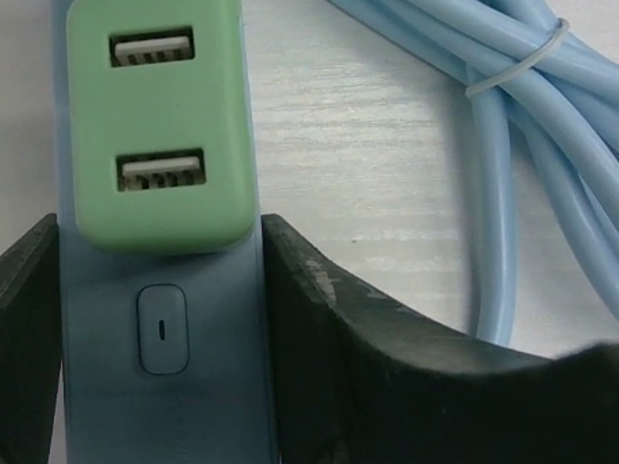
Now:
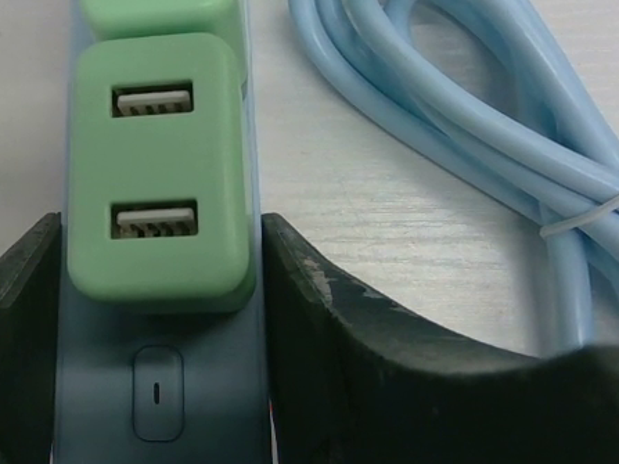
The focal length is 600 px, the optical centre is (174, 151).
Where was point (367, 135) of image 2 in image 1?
[307, 4]
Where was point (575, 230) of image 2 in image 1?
[496, 88]
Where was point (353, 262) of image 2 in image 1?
[296, 129]
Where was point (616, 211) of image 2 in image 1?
[533, 67]
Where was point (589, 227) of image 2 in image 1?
[508, 85]
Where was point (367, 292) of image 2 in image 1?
on the gripper
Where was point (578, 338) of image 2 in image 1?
[495, 185]
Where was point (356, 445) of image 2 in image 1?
on the gripper
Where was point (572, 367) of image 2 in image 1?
on the gripper
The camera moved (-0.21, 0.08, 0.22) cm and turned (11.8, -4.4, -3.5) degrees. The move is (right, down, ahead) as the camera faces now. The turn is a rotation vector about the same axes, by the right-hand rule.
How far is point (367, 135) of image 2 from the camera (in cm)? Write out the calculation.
Match in image 1: (307, 4)
Lens distortion: small
With the camera's turn undone = (307, 4) rotated by (-11.8, 4.4, 3.5) degrees = (357, 138)
Disparity in x = 357 − 367 = -10 px
Pixels from centre = 357 − 174 = 183 px
Depth = (focal length × move right − pixels from centre × move ahead) ÷ disparity = (600 × (-0.21) − 183 × 0.22) ÷ (-10) = (-126 − 40.26) ÷ (-10) = -166.26 ÷ (-10) = 16.6 cm
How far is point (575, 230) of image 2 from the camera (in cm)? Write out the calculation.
Match in image 1: (496, 88)
Lens distortion: small
With the camera's turn undone = (496, 88) rotated by (-11.8, 4.4, 3.5) degrees = (559, 234)
Disparity in x = 559 − 575 = -16 px
Pixels from centre = 559 − 174 = 385 px
Depth = (focal length × move right − pixels from centre × move ahead) ÷ disparity = (600 × (-0.21) − 385 × 0.22) ÷ (-16) = (-126 − 84.7) ÷ (-16) = -210.7 ÷ (-16) = 13.2 cm
